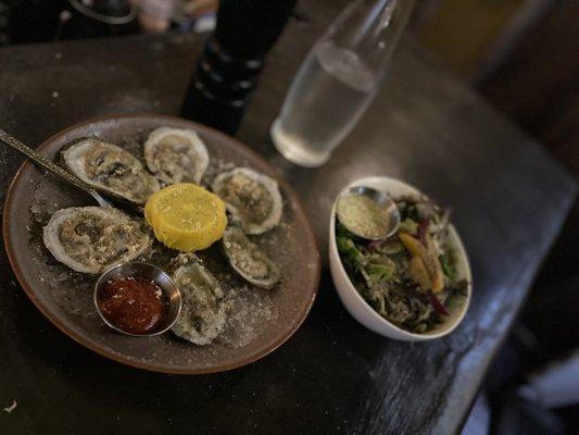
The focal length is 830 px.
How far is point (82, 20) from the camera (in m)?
0.980
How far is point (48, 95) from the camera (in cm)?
81.0
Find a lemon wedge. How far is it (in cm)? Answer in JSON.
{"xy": [186, 216], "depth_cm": 69.9}
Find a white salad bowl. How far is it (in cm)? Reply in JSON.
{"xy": [364, 307], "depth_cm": 73.2}
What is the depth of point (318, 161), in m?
0.927
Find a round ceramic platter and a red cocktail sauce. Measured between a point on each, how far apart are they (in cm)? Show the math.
Round ceramic platter: pixel (166, 349), depth ≈ 64.7 cm
Red cocktail sauce: pixel (134, 305), depth ≈ 64.9 cm
Offset in the image plane ≈ 4.3 cm
Depth offset = 64.9 − 64.7 = 0.2 cm
Distance = √(offset in the image plane² + depth offset²) = √(4.3² + 0.2²) = 4.3 cm
